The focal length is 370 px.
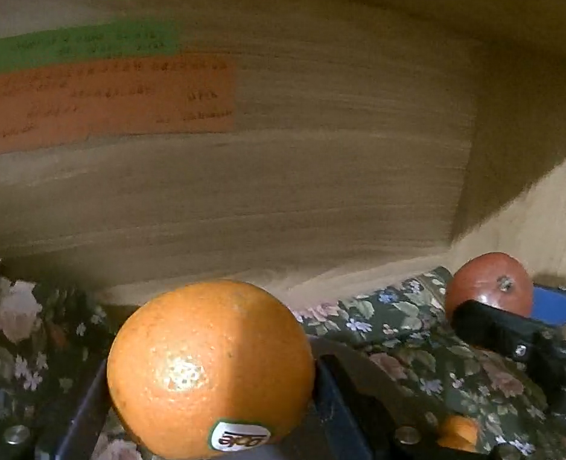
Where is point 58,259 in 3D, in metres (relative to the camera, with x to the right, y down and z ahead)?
(-0.188, 0.023, 0.271)

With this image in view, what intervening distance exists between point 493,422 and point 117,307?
1.250 feet

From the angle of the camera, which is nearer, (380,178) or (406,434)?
(406,434)

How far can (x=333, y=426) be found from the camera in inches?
3.61

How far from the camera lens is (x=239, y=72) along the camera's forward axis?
0.907 feet

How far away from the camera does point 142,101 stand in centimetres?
25.3

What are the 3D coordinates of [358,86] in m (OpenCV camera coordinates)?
(0.074, -0.135, 0.328)

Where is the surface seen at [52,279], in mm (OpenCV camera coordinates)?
(-198, 41, 275)

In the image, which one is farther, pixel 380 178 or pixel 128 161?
pixel 380 178

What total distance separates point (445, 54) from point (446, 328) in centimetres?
31.4

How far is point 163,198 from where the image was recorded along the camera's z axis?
29.4cm

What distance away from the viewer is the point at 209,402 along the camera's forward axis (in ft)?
0.271

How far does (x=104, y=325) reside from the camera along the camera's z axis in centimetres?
27.6

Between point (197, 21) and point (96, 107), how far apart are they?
100mm

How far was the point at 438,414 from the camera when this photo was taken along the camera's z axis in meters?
0.293

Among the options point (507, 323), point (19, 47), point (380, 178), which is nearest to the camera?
point (507, 323)

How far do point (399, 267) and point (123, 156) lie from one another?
1.161 ft

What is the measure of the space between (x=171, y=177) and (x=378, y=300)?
11.05 inches

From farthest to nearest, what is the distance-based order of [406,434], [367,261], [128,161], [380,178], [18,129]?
[367,261] → [380,178] → [128,161] → [18,129] → [406,434]

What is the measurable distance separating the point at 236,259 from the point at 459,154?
307 mm

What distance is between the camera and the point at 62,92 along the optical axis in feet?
0.725

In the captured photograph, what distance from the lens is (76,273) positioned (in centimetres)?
28.3

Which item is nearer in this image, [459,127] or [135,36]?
[135,36]
